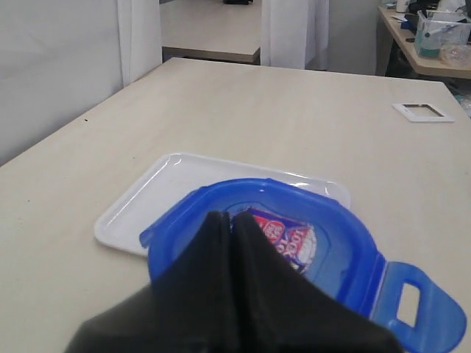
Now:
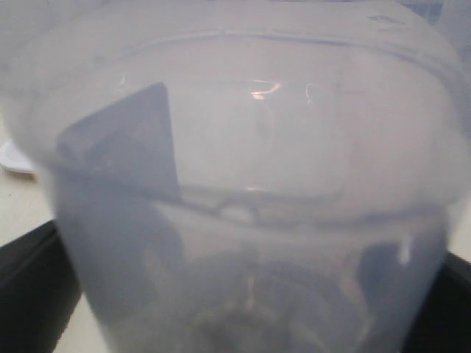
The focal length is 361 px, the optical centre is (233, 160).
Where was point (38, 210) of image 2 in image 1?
[122, 279]
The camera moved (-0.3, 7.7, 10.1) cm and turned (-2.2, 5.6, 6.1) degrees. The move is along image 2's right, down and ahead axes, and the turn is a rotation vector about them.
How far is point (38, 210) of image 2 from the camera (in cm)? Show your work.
Same point in image 1: (122, 279)
Lens distortion: small
Without the rotation = (122, 279) rotated by (2.2, -5.6, -6.1) degrees = (97, 281)
Shift in y = 281 - 210 = 71 px
Pixels from centre = 281 - 160 = 121 px
Depth = (focal length × move down - pixels from centre × move ahead) / shift = (361 × 7.7 - 121 × 10.1) / 71 = (2779.7 - 1222.1) / 71 = 1557.6 / 71 = 21.9 cm
